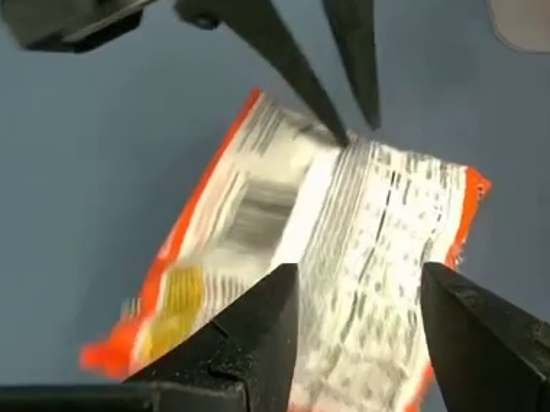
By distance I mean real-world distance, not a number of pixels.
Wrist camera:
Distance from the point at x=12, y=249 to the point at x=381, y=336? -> Around 16.4 cm.
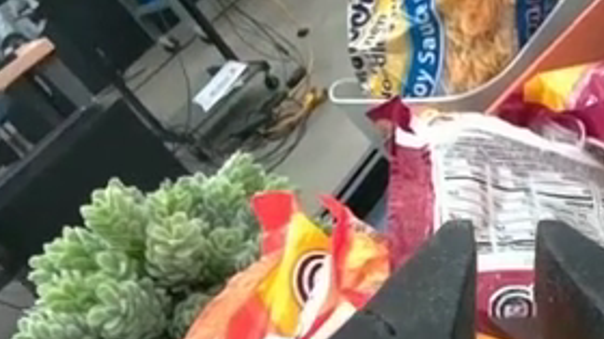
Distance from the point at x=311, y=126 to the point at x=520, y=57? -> Around 255.7 cm.
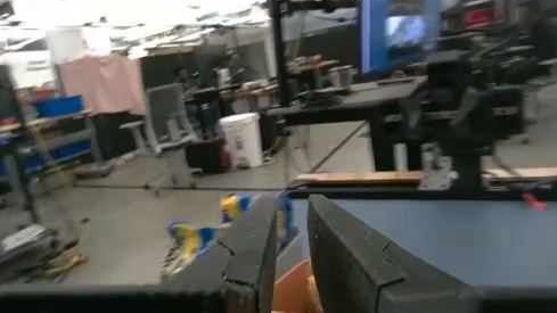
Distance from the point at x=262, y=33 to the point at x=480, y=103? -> Around 485.5 cm.
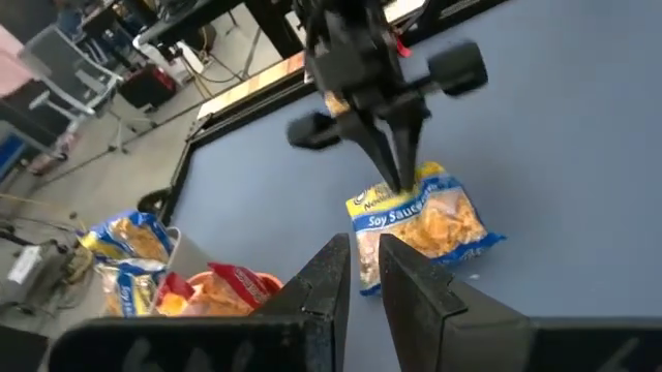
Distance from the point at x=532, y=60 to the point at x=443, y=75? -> Around 21.0 cm.
